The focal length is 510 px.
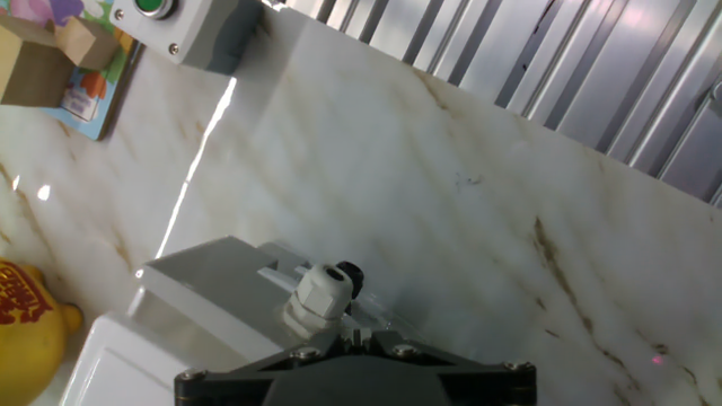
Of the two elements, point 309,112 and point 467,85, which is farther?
point 309,112

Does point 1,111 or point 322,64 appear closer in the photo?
point 322,64

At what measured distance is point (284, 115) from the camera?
42.9 centimetres

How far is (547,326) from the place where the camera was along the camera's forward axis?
1.293 ft

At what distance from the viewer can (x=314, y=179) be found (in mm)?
429

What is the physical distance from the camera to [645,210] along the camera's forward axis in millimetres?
369

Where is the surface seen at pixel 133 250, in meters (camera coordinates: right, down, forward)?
(-0.216, 0.049, 0.480)

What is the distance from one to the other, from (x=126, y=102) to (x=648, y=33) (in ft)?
1.40

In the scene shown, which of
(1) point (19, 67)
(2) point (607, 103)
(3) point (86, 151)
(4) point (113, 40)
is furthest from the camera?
(3) point (86, 151)

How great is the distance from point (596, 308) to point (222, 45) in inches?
13.75

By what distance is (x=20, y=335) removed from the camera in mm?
427

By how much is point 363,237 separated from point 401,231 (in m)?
0.03

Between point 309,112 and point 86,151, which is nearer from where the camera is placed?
point 309,112

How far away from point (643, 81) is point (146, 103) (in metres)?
0.41

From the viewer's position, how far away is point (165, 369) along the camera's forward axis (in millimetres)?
250

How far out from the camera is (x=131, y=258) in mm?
482

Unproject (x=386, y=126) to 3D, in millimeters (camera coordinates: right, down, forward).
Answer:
(18, -57, 408)

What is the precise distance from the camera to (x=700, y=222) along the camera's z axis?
361 millimetres

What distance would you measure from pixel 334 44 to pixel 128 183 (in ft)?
0.76

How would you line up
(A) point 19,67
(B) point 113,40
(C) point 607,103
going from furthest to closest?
1. (B) point 113,40
2. (A) point 19,67
3. (C) point 607,103

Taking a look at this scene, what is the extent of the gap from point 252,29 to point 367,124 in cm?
12.5

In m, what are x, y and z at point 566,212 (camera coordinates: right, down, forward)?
(0.151, 0.011, 0.382)

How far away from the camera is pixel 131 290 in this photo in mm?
485
